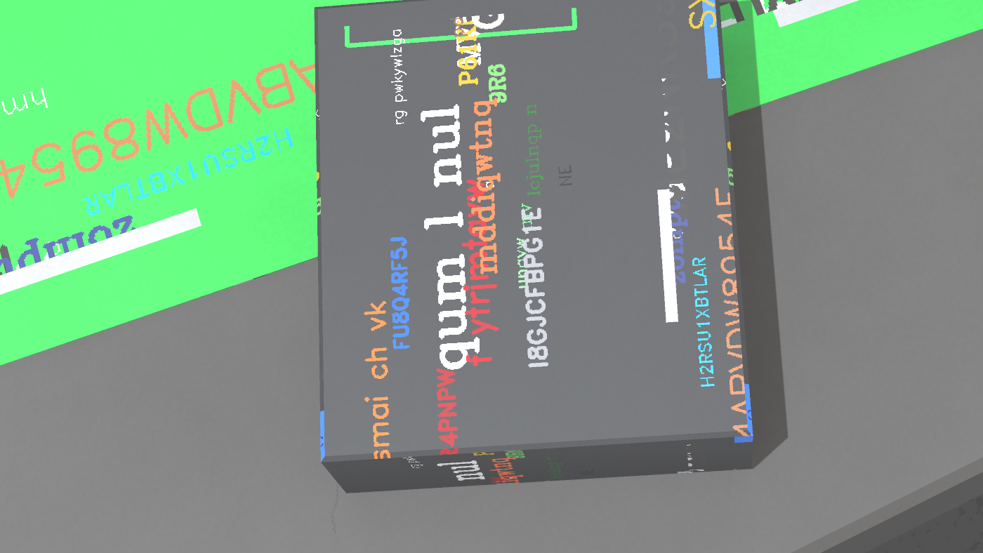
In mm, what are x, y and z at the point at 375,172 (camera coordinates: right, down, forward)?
(-20, -18, 374)

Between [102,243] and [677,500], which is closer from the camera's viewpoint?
[677,500]

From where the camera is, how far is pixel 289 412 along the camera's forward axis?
392 millimetres

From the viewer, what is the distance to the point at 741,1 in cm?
40.6

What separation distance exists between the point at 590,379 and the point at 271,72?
0.315ft

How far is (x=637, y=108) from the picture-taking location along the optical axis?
37.3 cm

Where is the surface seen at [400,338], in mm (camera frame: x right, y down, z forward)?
(-15, 10, 365)

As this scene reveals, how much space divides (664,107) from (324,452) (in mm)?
83

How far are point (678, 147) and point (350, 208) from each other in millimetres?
57

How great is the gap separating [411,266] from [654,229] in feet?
0.14

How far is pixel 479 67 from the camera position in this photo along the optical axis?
37.8cm

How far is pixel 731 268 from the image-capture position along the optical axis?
363 millimetres

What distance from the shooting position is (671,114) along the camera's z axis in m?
0.37

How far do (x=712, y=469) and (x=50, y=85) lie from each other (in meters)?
0.15

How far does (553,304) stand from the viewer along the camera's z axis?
0.36 metres

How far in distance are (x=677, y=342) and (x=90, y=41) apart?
135 mm

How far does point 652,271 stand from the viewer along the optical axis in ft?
1.19

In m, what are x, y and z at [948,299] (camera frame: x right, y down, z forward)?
(0.081, 0.004, 0.385)

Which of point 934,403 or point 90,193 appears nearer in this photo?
point 934,403

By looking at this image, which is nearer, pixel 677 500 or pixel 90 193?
pixel 677 500

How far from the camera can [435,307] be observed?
1.200 feet
